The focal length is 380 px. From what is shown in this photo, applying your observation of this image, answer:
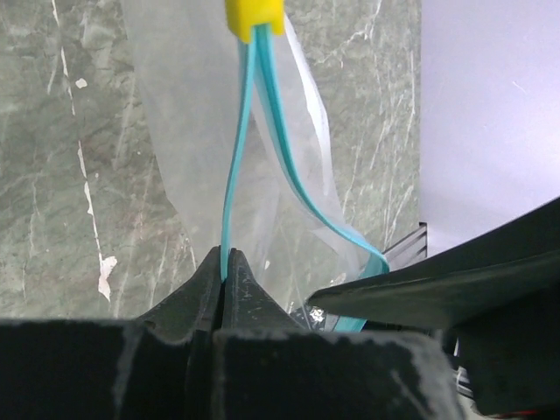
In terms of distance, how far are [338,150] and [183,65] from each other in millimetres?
246

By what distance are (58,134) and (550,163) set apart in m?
0.66

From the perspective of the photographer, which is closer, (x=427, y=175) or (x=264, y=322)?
(x=264, y=322)

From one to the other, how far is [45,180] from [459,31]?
65.4 cm

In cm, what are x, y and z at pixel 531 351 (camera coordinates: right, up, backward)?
(9.6, -5.4, -15.3)

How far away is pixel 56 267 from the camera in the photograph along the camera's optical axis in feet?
0.77

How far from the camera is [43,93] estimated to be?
21.9cm

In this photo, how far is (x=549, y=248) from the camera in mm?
133

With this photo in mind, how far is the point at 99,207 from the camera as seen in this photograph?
25.3 cm

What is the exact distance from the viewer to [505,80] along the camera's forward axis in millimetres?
611

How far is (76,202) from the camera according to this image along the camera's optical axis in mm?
240

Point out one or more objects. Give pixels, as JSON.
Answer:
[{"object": "yellow slider", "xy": [255, 16]}, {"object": "clear zip-top bag", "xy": [195, 131]}]

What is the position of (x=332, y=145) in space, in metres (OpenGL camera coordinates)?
(0.063, 0.079, -0.473)

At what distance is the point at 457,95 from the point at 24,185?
0.65 m

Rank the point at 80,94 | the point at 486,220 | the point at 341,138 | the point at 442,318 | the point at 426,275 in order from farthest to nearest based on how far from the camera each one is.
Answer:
1. the point at 486,220
2. the point at 341,138
3. the point at 80,94
4. the point at 442,318
5. the point at 426,275

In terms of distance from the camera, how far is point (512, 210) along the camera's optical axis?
0.65m

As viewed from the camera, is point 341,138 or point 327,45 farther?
point 341,138

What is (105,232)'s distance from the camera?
10.14 inches
